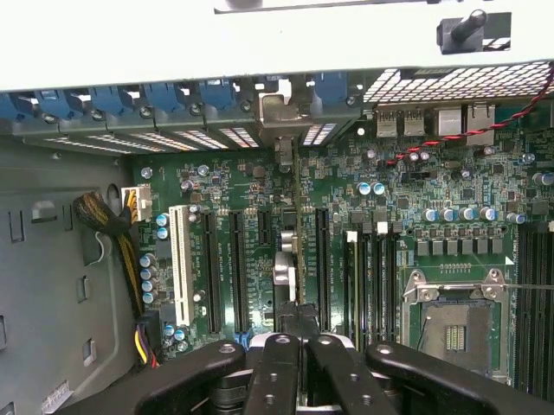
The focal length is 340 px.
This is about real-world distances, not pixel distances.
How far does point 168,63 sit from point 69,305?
6.06 inches

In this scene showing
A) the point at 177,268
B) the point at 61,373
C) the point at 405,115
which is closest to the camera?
the point at 61,373

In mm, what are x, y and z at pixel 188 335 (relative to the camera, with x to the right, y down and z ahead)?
(-66, 93, 255)

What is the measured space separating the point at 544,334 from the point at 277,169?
0.226 m

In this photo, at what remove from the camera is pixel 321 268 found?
0.245 meters

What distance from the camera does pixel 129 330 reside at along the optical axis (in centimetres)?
24.7

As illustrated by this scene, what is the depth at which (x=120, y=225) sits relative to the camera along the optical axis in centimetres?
19.5

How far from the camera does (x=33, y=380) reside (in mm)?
157

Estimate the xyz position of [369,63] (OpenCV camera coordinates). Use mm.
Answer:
(25, -40, 92)

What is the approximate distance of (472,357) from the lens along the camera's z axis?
0.810 ft

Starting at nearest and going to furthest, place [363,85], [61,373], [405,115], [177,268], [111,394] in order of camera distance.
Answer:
1. [111,394]
2. [363,85]
3. [61,373]
4. [405,115]
5. [177,268]

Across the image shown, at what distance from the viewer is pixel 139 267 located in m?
0.249

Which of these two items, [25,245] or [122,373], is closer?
[25,245]

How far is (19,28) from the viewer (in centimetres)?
9.3

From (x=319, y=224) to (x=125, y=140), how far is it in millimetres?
135

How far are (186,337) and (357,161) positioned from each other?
0.180 m

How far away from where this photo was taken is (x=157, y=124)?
0.448 ft

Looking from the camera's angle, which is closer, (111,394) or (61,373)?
(111,394)

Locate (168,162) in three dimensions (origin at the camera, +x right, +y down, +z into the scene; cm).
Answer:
(-7.8, -3.5, 24.6)

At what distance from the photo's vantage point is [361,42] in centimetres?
9.1

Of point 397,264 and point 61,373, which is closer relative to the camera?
point 61,373

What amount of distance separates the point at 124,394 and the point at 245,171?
0.179 meters

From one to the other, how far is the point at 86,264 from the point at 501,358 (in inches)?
11.47
